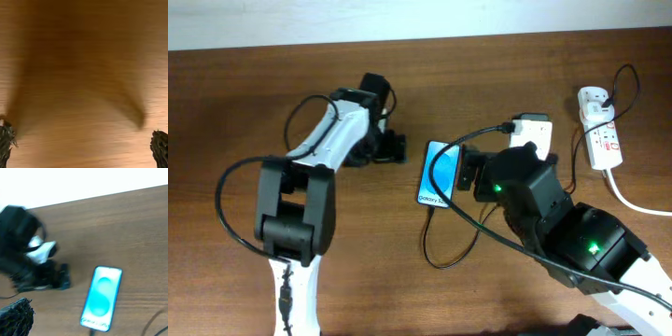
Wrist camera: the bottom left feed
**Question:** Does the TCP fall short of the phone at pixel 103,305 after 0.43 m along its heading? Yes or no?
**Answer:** No

